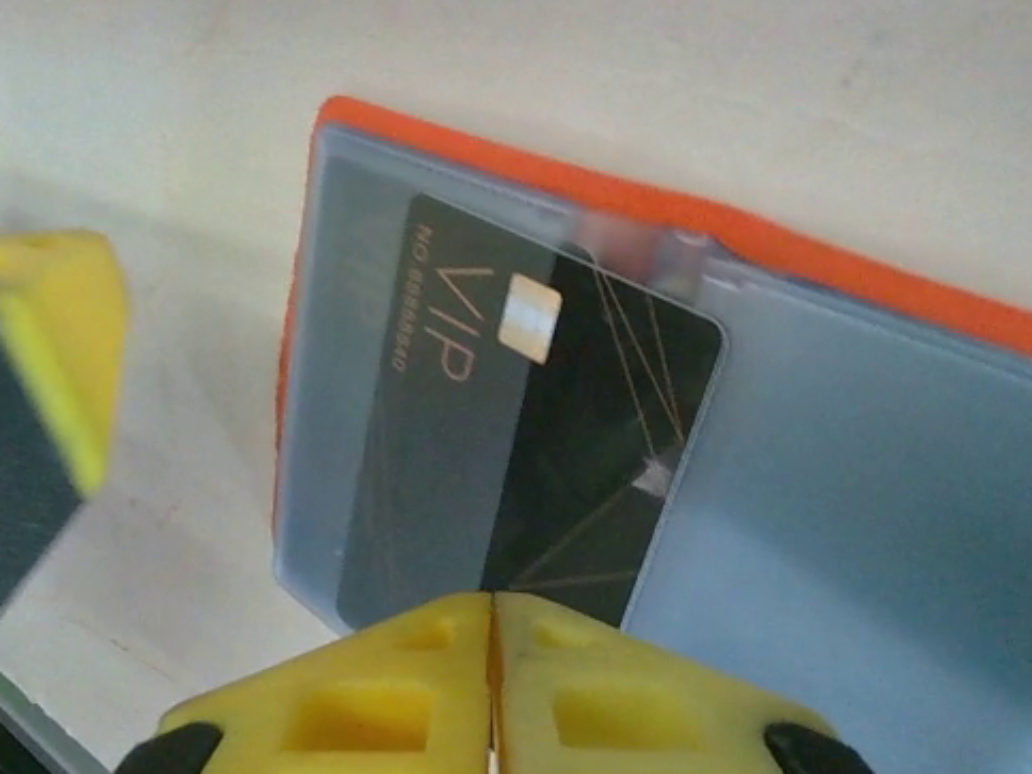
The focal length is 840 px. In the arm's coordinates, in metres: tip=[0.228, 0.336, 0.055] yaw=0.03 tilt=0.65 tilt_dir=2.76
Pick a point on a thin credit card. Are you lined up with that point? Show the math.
Thin credit card: pixel (542, 384)
Where the gripper would land, going straight down: (640, 513)
Gap right in the picture ≈ -0.018 m
Gap up in the picture ≈ 0.017 m
Picture right, in the arm's axes = (cos(yaw), sin(yaw)) = (cos(0.03), sin(0.03)) = (1.000, 0.030)
Picture up, in the arm's axes = (-sin(yaw), cos(yaw)) = (-0.030, 1.000)
Move = gap right × picture right + gap up × picture up = -0.018 × (1.000, 0.030) + 0.017 × (-0.030, 1.000) = (-0.019, 0.016) m
New position = tip + move = (0.228, 0.336) + (-0.019, 0.016) = (0.209, 0.352) m
Distance to move = √((-0.019)² + 0.016²) = 0.025 m
Lined up (within 0.02 m)? 0.025 ≥ 0.02, so no
